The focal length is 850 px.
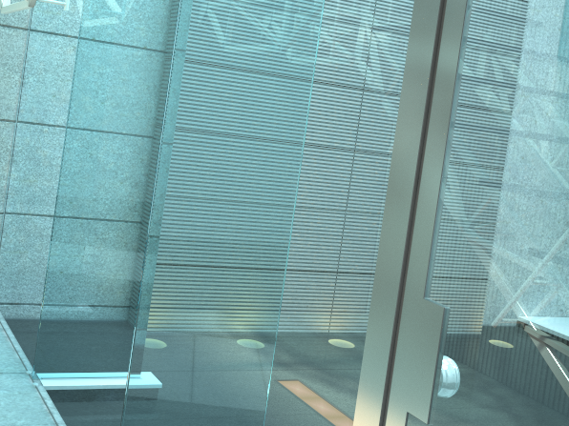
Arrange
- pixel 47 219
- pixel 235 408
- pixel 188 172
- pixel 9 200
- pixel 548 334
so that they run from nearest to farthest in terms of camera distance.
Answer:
pixel 548 334, pixel 235 408, pixel 188 172, pixel 47 219, pixel 9 200

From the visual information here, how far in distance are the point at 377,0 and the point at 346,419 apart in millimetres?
597

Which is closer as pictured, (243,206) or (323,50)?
(323,50)

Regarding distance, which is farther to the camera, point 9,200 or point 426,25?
point 9,200

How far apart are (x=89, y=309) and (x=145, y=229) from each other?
472 mm

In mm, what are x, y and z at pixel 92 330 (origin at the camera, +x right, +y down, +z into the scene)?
(-523, 317, 2329)

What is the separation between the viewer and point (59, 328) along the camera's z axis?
8.65ft

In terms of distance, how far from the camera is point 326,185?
1.30 m

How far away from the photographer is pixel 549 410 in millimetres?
886

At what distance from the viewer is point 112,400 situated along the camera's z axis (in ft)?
6.98

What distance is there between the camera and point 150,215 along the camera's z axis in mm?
1993

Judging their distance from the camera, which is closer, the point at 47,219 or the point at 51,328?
the point at 51,328

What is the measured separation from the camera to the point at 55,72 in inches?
119

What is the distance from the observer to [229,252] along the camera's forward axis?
5.22 feet

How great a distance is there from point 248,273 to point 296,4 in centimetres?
48

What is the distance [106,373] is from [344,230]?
1146mm

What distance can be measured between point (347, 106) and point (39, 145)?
2136 mm

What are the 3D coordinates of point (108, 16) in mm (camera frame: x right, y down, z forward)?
(-525, -585, 2466)

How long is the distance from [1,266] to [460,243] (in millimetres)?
2924

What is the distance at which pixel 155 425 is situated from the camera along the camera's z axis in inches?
73.1

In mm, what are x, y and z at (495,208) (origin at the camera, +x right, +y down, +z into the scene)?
(239, -6, 967)

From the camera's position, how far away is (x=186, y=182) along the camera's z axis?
5.93 feet

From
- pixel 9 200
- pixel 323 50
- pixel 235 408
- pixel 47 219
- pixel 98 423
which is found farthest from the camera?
pixel 9 200
